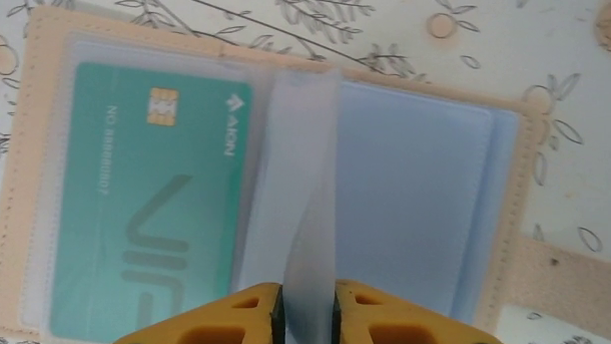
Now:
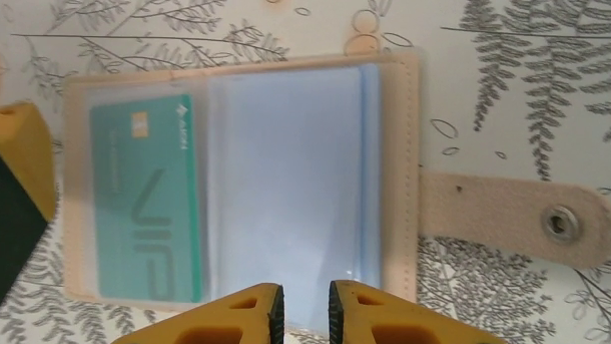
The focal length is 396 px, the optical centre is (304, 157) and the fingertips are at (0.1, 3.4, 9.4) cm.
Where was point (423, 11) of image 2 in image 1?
[602, 110]
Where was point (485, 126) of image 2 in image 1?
out of view
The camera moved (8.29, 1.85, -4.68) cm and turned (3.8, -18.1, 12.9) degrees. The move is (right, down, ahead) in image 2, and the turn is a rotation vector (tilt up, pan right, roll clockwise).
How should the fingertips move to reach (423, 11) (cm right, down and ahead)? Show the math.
Same point in image 1: (602, 110)
Lens distortion: small
Without the rotation = (602, 110) rotated by (-3.8, 18.1, -12.9) degrees = (836, 17)
Disparity in x = 836 − 423 = 413 px
Pixels from centre = 836 − 304 = 532 px
Depth = (focal length × move right − pixels from centre × move ahead) / disparity = (396 × 8.29 − 532 × (-4.68)) / 413 = (3282.84 − (-2489.76)) / 413 = 5772.6 / 413 = 14.0 cm
Right of the camera = (x − centre x) × depth / focal length = (423 − 304) × 14.0 / 396 = 4.2 cm
Down from the camera = (y − centre y) × depth / focal length = (11 − 157) × 14.0 / 396 = -5.2 cm
From the fingertips = (right, down, depth) − fingertips = (4.2, -5.2, 14.0) − (0.1, 3.4, 9.4) = (4.1, -8.6, 4.6) cm
Between the fingers? no
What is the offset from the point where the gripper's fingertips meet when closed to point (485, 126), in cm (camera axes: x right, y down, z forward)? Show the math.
Same point in image 1: out of view, so can't triangulate
Depth by eye ≈ 13.3 cm
Right of the camera = (x − centre x) × depth / focal length = (485 − 304) × 13.3 / 396 = 6.1 cm
Down from the camera = (y − centre y) × depth / focal length = (126 − 157) × 13.3 / 396 = -1.0 cm
From the fingertips = (right, down, depth) − fingertips = (6.1, -1.0, 13.3) − (0.1, 3.4, 9.4) = (6.0, -4.4, 3.9) cm
Between the fingers? no
